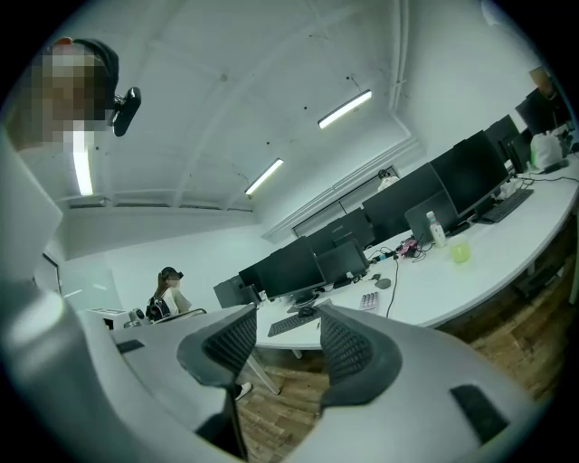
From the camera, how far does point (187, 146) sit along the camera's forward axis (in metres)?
1.76

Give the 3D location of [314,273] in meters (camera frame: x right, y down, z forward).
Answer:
(0.148, 0.219, 0.807)

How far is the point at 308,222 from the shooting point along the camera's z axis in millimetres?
4250

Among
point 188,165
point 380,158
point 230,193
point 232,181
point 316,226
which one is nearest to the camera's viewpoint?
point 188,165

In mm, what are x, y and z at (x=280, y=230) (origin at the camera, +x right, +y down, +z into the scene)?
(-287, -230, 4271)

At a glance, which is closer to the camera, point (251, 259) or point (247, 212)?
point (251, 259)

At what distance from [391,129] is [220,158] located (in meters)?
3.90

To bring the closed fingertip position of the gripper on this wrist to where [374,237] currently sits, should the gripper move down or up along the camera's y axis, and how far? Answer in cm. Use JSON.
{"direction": "up", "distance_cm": 5.4}

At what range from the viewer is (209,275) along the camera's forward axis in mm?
2527

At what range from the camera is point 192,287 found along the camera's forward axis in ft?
7.06

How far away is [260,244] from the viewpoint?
13.276 feet

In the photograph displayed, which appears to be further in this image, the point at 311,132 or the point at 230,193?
the point at 230,193

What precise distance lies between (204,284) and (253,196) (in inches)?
115.42

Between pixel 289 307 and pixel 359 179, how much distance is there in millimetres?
3224

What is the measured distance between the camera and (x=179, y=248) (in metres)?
2.31

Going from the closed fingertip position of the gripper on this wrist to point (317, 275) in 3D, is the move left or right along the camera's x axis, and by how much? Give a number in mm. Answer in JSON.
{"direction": "right", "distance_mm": 175}

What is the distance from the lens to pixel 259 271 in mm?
1079

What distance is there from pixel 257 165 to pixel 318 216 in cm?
226.7

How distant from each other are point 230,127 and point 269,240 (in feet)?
10.69

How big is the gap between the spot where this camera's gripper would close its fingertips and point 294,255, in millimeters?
781

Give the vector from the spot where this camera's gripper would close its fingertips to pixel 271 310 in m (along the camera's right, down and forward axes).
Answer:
(-0.150, 0.580, 0.986)

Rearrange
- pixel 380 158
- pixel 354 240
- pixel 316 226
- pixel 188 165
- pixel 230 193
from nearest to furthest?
pixel 354 240, pixel 188 165, pixel 380 158, pixel 230 193, pixel 316 226

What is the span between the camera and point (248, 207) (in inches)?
175.18

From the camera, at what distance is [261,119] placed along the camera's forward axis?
2.01m

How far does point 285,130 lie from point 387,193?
261.3cm

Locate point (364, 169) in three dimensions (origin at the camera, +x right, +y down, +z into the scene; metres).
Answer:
(1.732, -1.591, 2.769)

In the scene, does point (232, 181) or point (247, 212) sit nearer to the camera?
point (232, 181)
